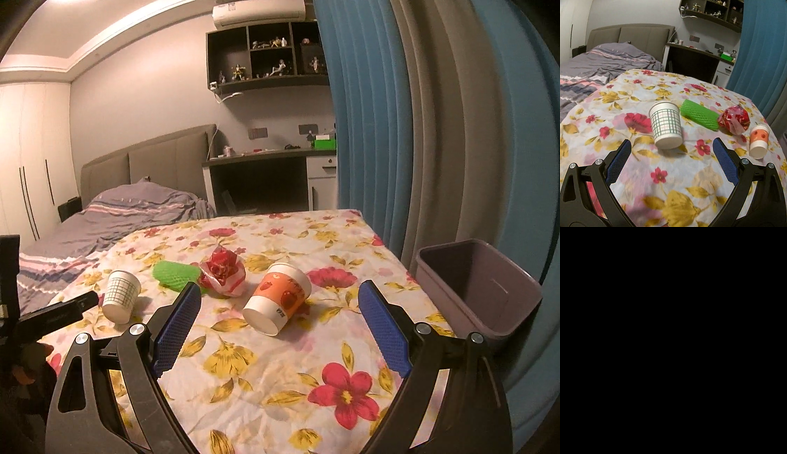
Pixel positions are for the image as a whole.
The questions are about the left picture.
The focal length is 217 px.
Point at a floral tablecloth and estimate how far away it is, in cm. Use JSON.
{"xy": [280, 384], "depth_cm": 19.1}
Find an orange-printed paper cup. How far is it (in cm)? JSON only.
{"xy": [277, 302], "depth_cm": 24.9}
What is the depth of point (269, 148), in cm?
191.0
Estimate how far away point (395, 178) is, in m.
0.60
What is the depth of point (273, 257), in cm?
45.0
